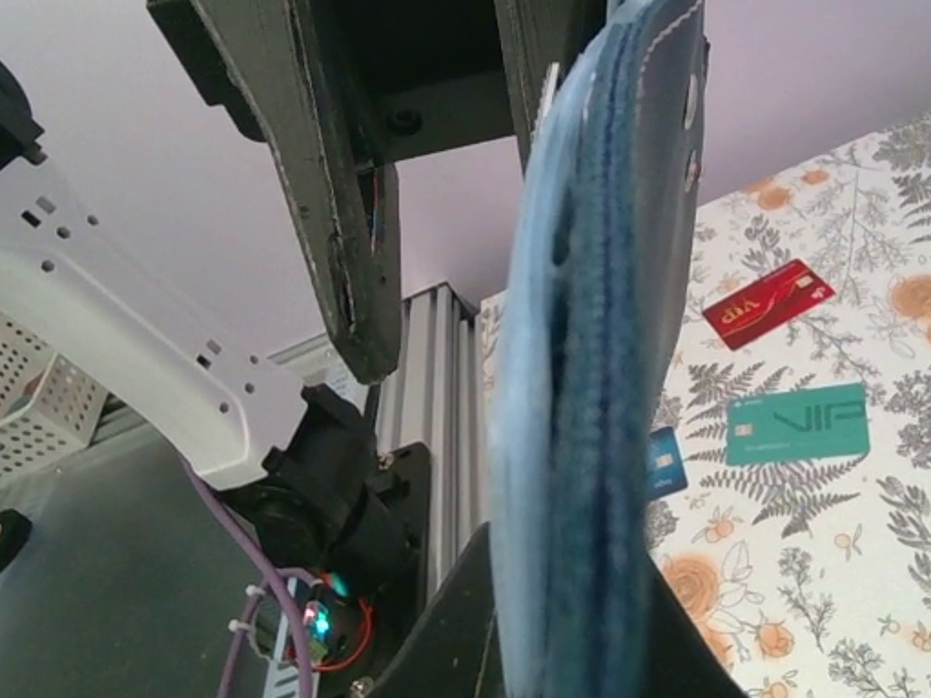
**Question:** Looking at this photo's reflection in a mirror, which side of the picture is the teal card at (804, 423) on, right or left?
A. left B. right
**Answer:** A

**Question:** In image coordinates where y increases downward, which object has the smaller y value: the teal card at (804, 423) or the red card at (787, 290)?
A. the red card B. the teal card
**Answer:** A

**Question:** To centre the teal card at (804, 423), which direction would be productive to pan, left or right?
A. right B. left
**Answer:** A

